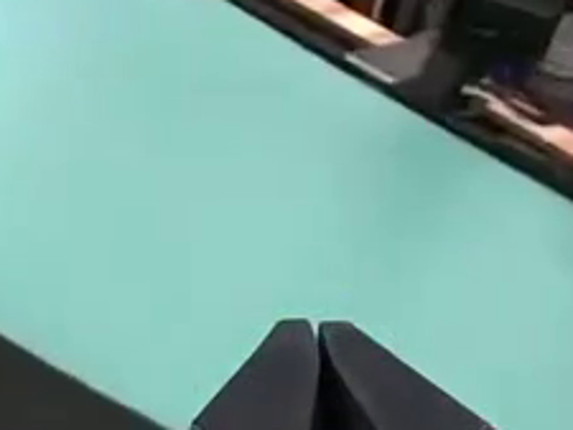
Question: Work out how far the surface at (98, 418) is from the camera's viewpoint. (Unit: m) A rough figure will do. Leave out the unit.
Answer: 0.34

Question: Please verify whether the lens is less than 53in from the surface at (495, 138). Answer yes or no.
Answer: yes

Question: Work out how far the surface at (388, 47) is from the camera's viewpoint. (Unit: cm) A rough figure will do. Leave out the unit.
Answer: 79

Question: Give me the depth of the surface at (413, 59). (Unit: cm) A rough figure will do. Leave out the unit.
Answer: 76

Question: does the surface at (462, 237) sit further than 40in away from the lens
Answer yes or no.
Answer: no

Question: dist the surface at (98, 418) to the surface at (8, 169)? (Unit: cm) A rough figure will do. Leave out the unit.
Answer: 18

